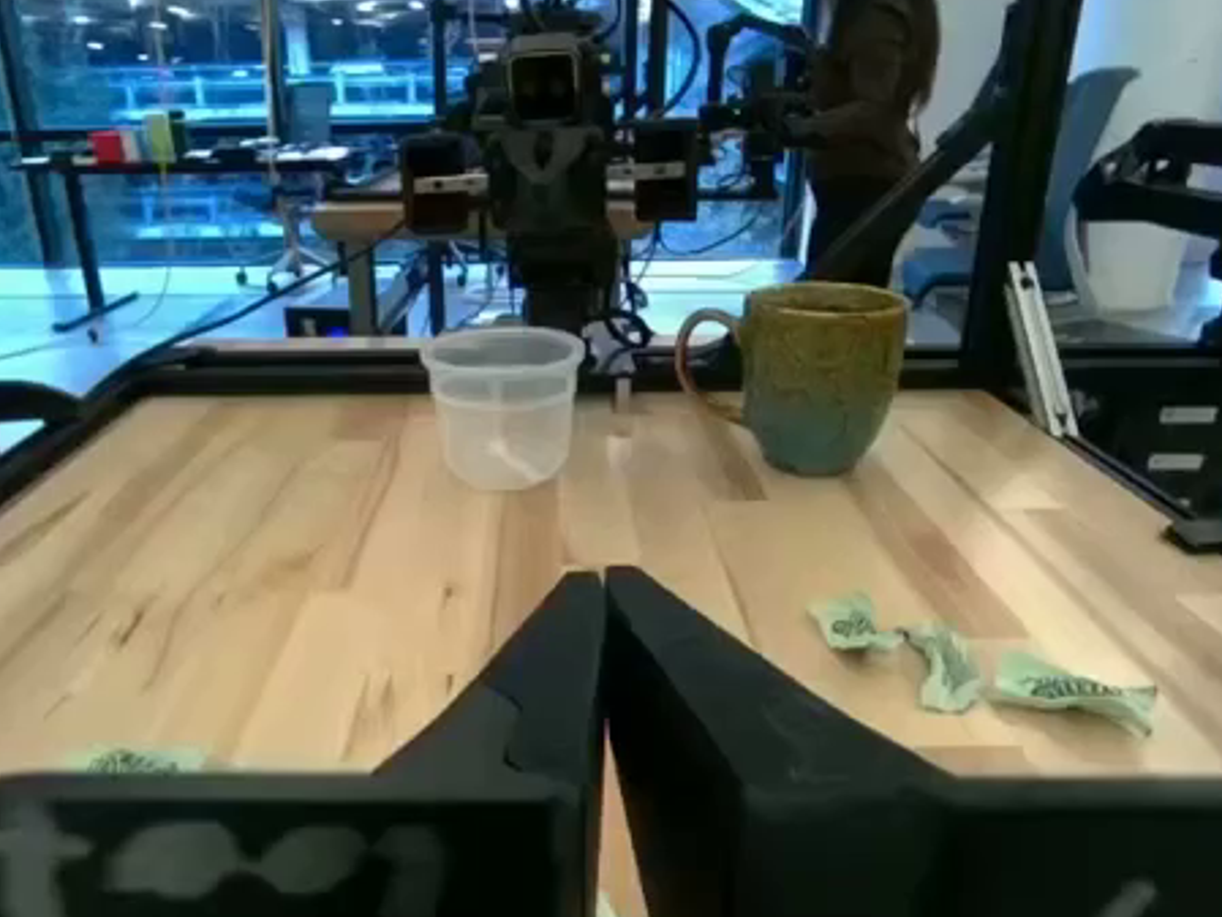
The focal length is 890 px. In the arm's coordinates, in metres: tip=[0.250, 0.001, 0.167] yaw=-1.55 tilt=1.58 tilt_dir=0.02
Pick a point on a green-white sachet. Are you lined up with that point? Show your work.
Green-white sachet: at (1032, 687)
Where the gripper would land if lowered vertically: below the image
Error right in the image ≈ 0.202 m
Error up in the image ≈ 0.223 m
Image right, in the arm's axes = (cos(yaw), sin(yaw)) = (cos(-1.55), sin(-1.55)) = (0.021, -1.000)
Image up, in the arm's axes = (-sin(yaw), cos(yaw)) = (1.000, 0.021)
Move = error right * image right + error up * image up = 0.202 * (0.021, -1.000) + 0.223 * (1.000, 0.021) = (0.227, -0.197) m
Goal = tip + move = (0.250, 0.001) + (0.227, -0.197) = (0.477, -0.196) m
Distance to move = sqrt(0.227^2 + (-0.197)^2) = 0.301 m
Lined up (within 0.02 m)? 0.301 >= 0.02, so no
